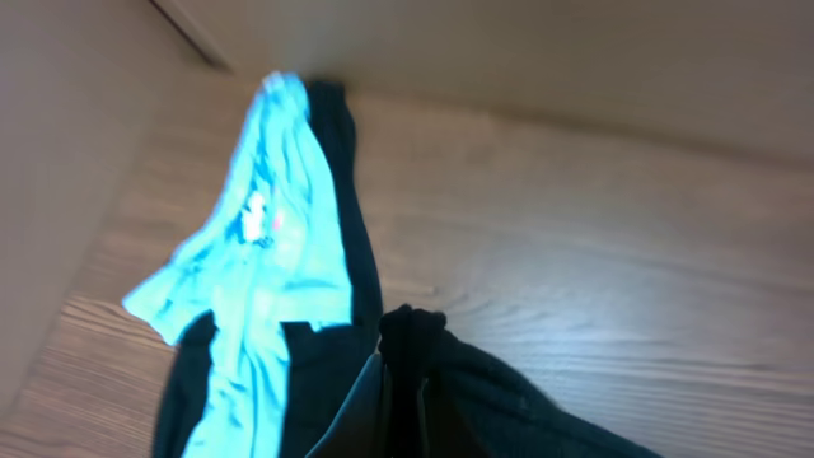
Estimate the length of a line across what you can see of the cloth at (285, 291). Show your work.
True span ≈ 21.4 cm
Edges: (190, 239), (345, 324)
Apparent span = √((345 − 190)² + (324 − 239)²) = 177 px
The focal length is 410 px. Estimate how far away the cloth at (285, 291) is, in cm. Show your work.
Depth = focal length × true span / apparent span = 410 × 21.4 / 177 = 49.6 cm
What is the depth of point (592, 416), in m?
0.441
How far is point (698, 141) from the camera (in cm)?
51.4
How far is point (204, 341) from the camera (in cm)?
48.8
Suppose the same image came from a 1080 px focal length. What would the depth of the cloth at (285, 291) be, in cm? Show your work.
Depth = focal length × true span / apparent span = 1080 × 21.4 / 177 = 130.6 cm
